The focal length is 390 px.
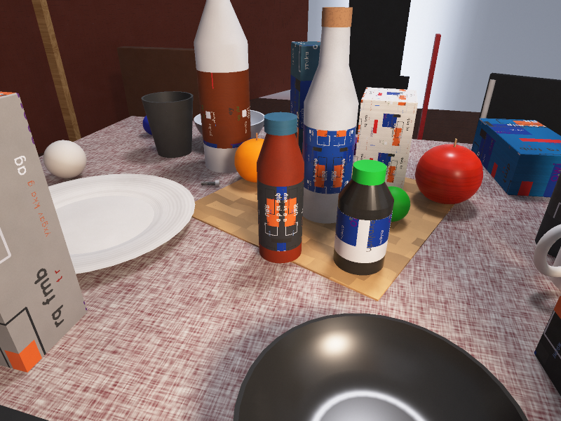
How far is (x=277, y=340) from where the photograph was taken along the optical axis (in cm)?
26.6

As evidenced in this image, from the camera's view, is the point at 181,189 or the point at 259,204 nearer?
the point at 259,204

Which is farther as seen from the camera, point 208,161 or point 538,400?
point 208,161

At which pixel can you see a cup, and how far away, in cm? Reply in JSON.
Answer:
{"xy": [170, 122], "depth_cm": 62.7}

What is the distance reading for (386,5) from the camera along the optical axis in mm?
2211

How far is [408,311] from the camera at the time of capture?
34.1 cm

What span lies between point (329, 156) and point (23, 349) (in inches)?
12.72

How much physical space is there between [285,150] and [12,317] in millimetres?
241

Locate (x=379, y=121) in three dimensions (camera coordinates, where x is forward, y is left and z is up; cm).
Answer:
(48.2, -12.3, 11.0)

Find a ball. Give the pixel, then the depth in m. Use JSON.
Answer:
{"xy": [64, 159], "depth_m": 0.554}

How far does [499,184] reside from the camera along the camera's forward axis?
569mm

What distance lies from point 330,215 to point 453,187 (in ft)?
0.508

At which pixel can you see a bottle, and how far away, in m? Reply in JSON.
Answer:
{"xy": [329, 120], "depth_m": 0.408}

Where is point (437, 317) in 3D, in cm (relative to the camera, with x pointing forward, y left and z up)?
(33.5, -13.5, -9.2)

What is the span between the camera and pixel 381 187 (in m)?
0.350

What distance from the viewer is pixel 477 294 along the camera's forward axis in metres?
0.361

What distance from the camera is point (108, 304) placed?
0.348 metres

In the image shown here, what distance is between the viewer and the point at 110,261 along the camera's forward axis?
37.9cm

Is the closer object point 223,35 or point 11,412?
point 11,412

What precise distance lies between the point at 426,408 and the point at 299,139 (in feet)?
1.070

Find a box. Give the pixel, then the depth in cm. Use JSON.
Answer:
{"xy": [519, 155], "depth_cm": 51.6}
